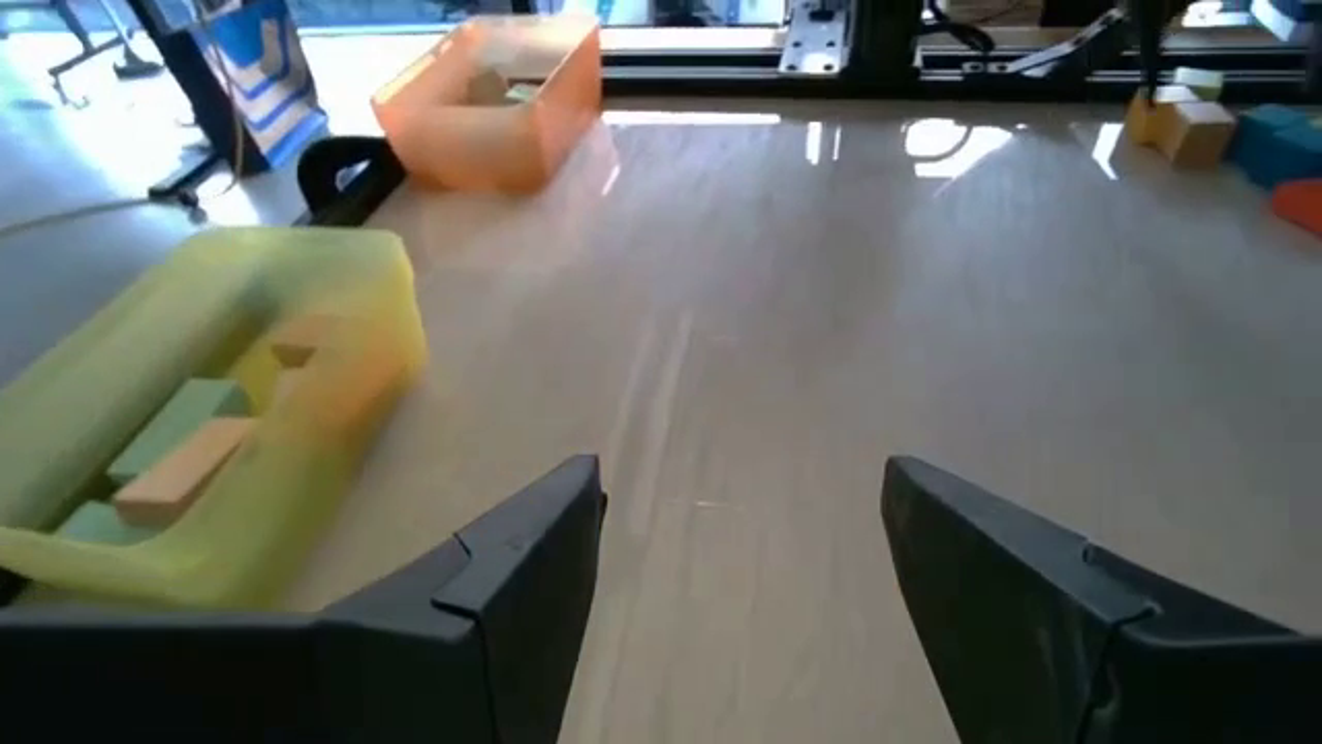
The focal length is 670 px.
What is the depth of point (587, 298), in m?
0.398
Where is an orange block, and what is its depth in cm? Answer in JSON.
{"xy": [162, 492], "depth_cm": 27.8}
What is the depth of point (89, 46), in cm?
310.3
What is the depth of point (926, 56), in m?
0.567
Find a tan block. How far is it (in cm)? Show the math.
Location: (1194, 135)
Edge pixels: (1182, 166), (1209, 101)
Size in pixels = √((1209 - 1182)² + (166 - 101)²) = 70 px
Real size ≈ 4.4 cm
Depth = focal length × real size / size in pixels = 670 × 4.4 / 70 = 42.1 cm
